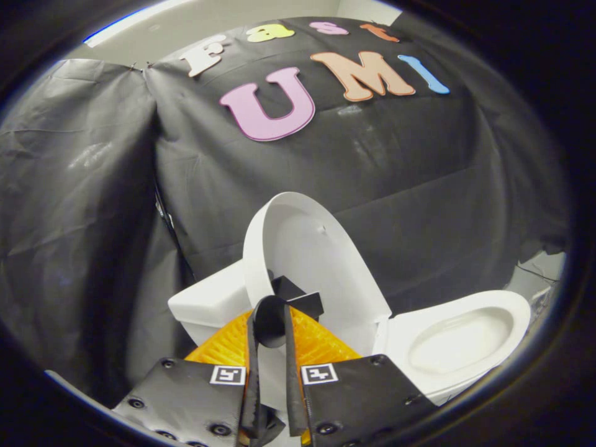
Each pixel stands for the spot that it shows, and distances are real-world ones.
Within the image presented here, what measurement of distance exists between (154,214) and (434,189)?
3.012 feet

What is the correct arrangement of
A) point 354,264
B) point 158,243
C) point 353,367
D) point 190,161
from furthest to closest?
point 190,161 > point 158,243 > point 354,264 > point 353,367

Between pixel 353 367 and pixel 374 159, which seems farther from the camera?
pixel 374 159

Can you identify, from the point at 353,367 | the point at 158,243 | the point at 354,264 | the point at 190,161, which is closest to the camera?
the point at 353,367

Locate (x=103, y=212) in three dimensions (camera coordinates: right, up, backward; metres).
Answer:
(-0.480, 0.040, -0.333)

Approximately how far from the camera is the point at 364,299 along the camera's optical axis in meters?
0.447

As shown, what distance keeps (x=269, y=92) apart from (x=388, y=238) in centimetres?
66.3

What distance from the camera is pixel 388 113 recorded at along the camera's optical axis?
522 mm

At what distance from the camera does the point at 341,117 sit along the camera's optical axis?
1.768 feet

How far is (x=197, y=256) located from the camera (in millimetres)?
620

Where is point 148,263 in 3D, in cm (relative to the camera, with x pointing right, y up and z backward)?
(-42.3, -12.8, -45.3)

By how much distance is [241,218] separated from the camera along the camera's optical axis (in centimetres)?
60.6

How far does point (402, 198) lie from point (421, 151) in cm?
20.2

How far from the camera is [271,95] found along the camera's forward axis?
0.540 metres

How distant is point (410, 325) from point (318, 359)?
0.428 m

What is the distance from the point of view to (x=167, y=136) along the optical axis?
562mm

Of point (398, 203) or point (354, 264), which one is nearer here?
point (354, 264)

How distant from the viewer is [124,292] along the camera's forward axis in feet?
1.118

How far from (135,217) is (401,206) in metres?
0.800

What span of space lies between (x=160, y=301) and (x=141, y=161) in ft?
1.651

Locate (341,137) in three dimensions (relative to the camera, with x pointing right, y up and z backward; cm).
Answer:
(13.5, 29.5, -55.3)

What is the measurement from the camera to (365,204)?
0.578 metres

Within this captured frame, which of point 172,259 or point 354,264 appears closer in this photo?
point 354,264
